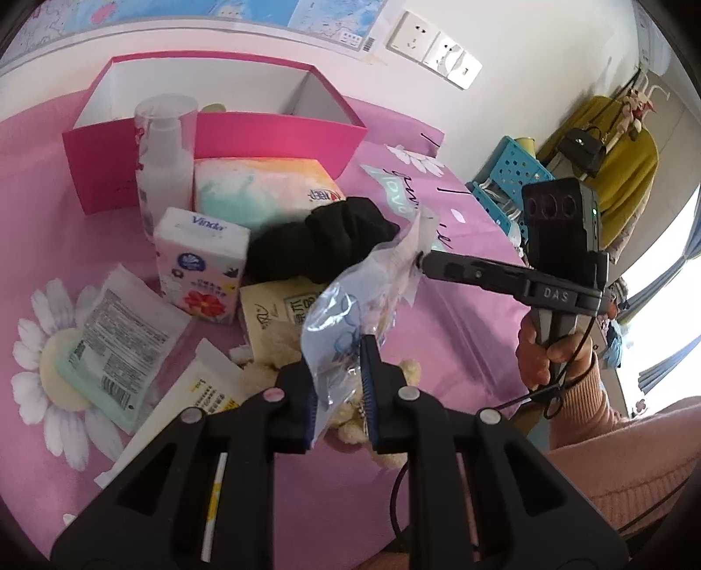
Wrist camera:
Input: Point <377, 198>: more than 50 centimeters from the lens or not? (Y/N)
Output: N
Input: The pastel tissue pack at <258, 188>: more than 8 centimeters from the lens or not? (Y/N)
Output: Y
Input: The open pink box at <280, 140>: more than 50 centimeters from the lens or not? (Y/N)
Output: N
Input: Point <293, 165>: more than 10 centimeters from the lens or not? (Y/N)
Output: Y
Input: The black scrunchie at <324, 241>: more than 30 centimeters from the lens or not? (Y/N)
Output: N
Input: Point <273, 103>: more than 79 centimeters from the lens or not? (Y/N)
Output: N
